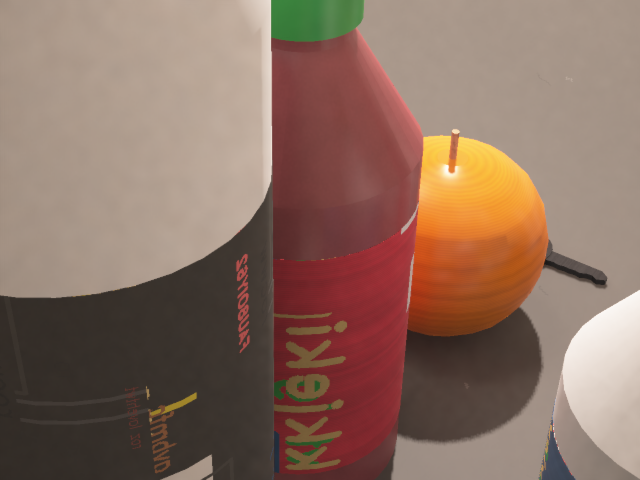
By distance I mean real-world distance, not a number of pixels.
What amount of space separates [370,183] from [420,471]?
0.117 m

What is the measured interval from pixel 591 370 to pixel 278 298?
0.086 m

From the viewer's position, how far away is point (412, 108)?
0.524 meters

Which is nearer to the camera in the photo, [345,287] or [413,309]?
[345,287]

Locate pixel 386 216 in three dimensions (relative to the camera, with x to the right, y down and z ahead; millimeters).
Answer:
(17, -6, 285)

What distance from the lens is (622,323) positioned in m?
0.238

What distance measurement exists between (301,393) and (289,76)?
9.1cm

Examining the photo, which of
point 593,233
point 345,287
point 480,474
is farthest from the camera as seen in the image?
point 593,233

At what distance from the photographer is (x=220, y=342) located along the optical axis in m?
0.212

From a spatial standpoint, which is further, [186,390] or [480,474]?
[480,474]

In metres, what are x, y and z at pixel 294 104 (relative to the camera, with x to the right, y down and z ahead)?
(-0.006, -0.032, 0.270)

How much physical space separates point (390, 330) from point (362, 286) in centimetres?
2.6

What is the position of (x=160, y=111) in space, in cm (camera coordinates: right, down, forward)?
(-2.4, -2.0, 17.4)

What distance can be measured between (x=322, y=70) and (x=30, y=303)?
0.353 ft

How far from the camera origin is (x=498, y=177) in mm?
371

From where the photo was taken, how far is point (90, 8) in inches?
6.47

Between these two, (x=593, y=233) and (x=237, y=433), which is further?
(x=593, y=233)

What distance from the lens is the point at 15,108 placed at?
0.165m

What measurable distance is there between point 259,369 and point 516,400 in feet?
0.551

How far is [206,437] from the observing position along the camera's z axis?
223 mm

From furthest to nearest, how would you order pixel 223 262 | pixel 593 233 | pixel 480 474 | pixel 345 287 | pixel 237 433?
pixel 593 233 > pixel 480 474 > pixel 345 287 > pixel 237 433 > pixel 223 262

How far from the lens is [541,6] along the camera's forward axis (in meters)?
0.609

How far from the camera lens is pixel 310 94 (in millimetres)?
270
